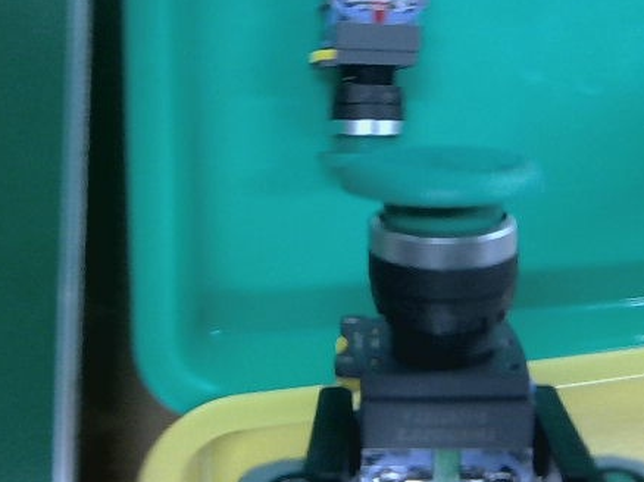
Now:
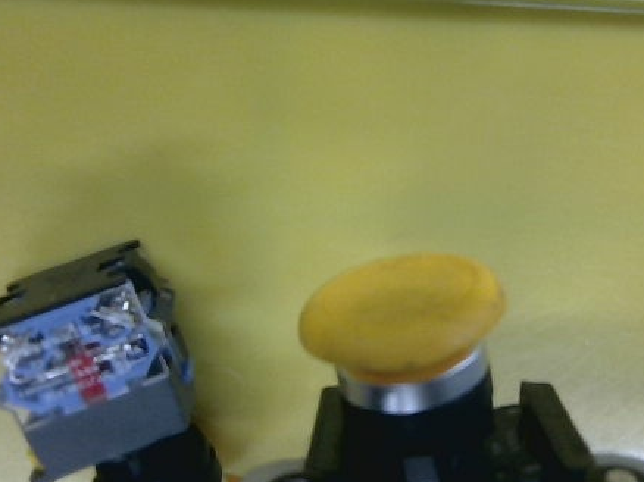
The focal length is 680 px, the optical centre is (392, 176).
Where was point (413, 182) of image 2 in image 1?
hidden
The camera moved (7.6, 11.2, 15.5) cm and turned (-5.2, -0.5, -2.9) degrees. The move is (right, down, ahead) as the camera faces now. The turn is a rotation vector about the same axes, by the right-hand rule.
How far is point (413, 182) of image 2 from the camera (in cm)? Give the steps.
Same point in image 1: hidden, so can't triangulate
Depth by eye ~ 18.4 cm
